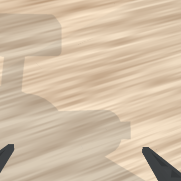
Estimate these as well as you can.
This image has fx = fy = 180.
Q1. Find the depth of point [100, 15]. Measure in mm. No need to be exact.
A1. 194 millimetres, roughly.

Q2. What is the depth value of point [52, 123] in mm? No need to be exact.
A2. Depth: 180 millimetres.

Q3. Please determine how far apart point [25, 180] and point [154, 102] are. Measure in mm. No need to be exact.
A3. Just about 154 millimetres.

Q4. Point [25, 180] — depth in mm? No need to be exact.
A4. I'd say 173 millimetres.

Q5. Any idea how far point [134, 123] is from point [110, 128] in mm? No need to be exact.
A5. It comes to 28 millimetres.

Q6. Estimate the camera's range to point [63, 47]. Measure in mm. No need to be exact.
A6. About 184 millimetres from the camera.

